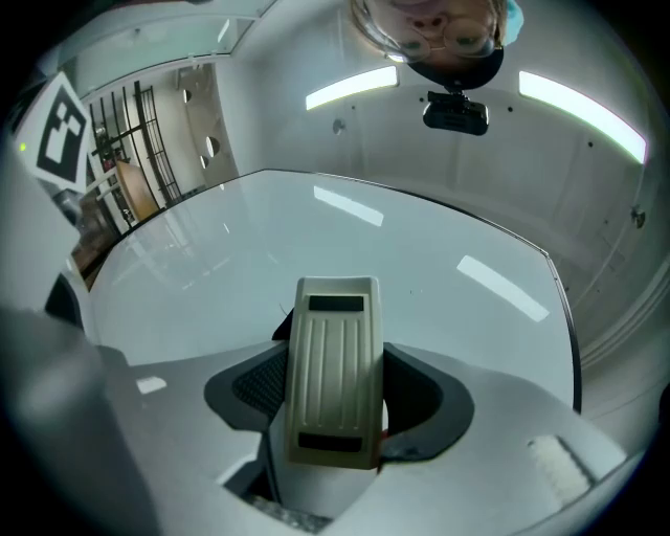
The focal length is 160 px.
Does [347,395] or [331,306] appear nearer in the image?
[347,395]

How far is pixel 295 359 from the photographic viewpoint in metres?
0.08

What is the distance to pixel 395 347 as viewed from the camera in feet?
0.27

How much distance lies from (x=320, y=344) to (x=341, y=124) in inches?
79.30

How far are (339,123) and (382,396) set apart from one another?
6.733 ft

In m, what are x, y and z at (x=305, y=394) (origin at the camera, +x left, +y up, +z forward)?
(0.016, -0.068, 0.068)

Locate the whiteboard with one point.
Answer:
(461, 314)

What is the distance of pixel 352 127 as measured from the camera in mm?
1335

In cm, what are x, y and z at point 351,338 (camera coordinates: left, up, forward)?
(-0.8, -4.0, 8.1)

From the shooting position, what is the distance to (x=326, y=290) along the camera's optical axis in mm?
96

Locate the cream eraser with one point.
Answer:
(336, 356)

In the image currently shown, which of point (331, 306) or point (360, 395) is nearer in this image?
point (360, 395)

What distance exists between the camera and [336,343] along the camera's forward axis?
0.08 m

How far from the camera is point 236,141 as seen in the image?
201.8cm

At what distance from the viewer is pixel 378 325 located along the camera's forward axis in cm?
8.6

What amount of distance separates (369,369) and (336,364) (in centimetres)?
1.7

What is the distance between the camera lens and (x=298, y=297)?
0.311 feet

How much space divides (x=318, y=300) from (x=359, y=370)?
0.04 meters
